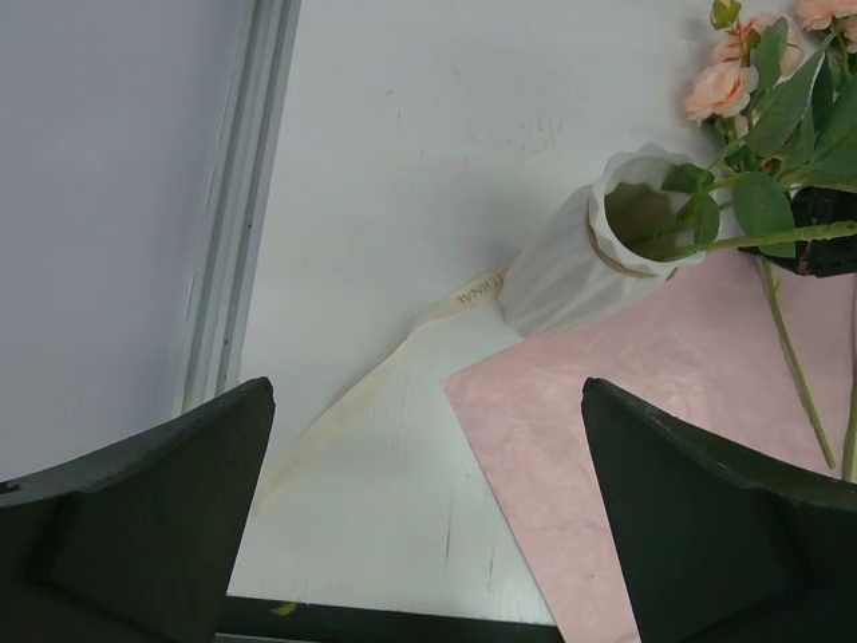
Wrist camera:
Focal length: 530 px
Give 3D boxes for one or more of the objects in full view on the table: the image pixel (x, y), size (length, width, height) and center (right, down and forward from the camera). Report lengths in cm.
1. white vase: [577, 272]; [7.4, 6.9, 23.8]; [10.1, -3.3, 38.6] cm

